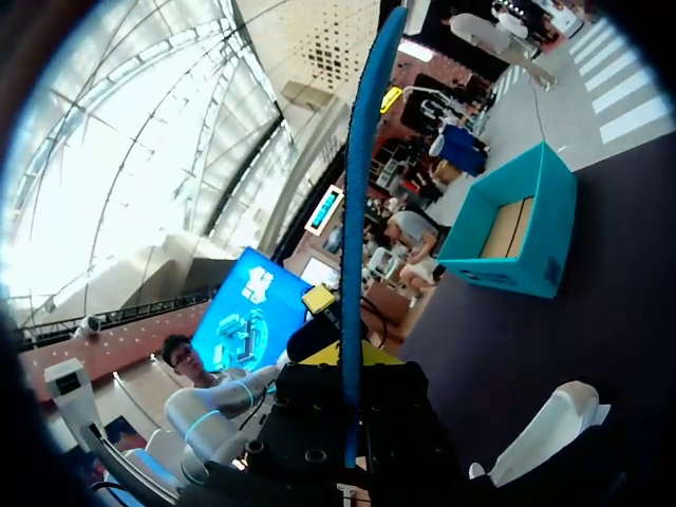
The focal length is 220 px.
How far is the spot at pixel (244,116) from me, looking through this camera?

4443 millimeters.

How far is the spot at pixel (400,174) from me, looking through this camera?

5088 millimeters.

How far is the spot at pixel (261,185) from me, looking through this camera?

5895 millimeters.

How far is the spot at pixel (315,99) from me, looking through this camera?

5180 millimeters.

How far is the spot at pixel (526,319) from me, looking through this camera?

340 millimeters.

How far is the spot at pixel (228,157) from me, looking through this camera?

4732 millimeters.

